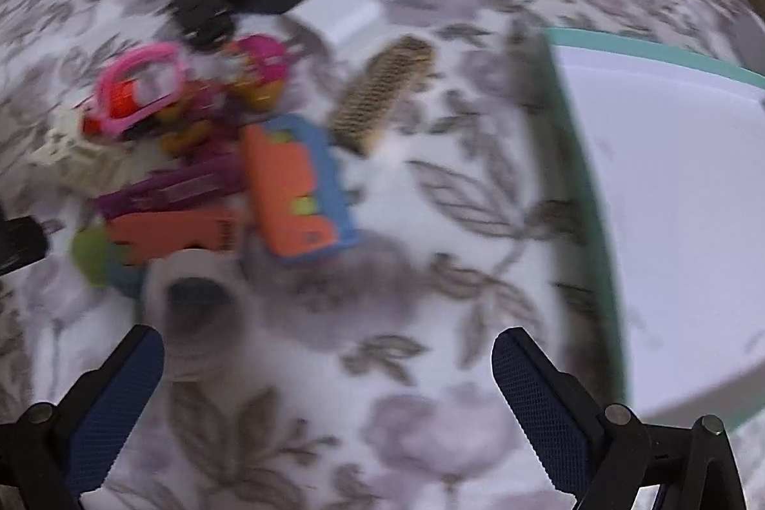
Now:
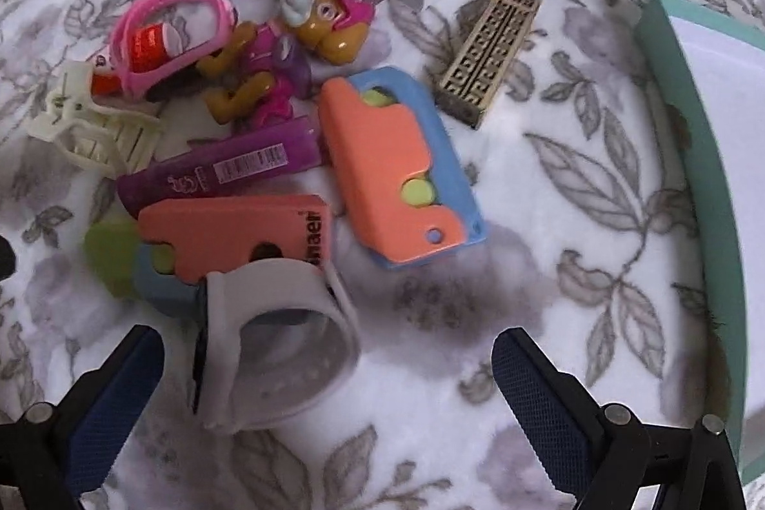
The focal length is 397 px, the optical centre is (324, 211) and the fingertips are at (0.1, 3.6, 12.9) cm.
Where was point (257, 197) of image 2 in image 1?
[192, 211]
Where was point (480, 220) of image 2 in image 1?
[355, 228]
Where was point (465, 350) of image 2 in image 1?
[346, 330]
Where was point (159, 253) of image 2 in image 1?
[123, 251]
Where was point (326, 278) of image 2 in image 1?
[230, 264]
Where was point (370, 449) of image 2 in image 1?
[272, 407]
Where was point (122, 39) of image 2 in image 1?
[105, 91]
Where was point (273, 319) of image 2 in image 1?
[194, 295]
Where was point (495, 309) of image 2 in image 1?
[372, 299]
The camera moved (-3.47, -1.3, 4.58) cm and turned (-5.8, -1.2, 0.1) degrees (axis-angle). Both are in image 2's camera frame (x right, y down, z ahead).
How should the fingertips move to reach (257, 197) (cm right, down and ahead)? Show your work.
In image 1: (192, 211)
Lens distortion: too large to triangulate
Estimated depth ≈ 13.1 cm
Right of the camera = (x − centre x) × depth ÷ focal length = (257 − 324) × 13.1 ÷ 397 = -2.2 cm
Down from the camera = (y − centre y) × depth ÷ focal length = (197 − 211) × 13.1 ÷ 397 = -0.5 cm
Offset = (right, down, depth) − fingertips = (-2.2, -0.5, 13.1) − (0.1, 3.6, 12.9) = (-2.3, -4.1, 0.2) cm
Is that point where the fingertips would close? no
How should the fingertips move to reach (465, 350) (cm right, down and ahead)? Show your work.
In image 1: (346, 330)
Lens distortion: too large to triangulate
Estimated depth ≈ 12.2 cm
Right of the camera ≈ 4.8 cm
Down from the camera ≈ 4.7 cm
Offset = (right, down, depth) − fingertips = (4.8, 4.7, 12.2) − (0.1, 3.6, 12.9) = (4.7, 1.1, -0.7) cm
Is that point where the fingertips would close? maybe
